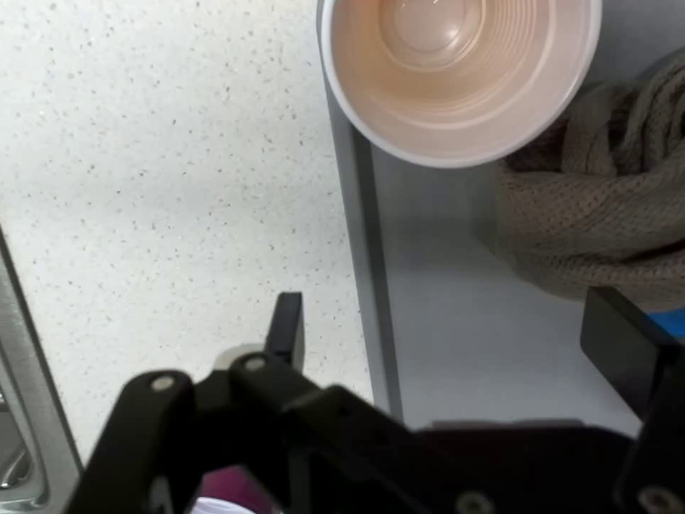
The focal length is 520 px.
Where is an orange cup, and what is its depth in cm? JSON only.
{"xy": [455, 93], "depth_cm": 25.5}
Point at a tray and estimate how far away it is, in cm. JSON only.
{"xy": [448, 343], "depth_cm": 38.9}
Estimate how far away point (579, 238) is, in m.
0.258
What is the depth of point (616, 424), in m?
0.423
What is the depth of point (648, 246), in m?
0.263
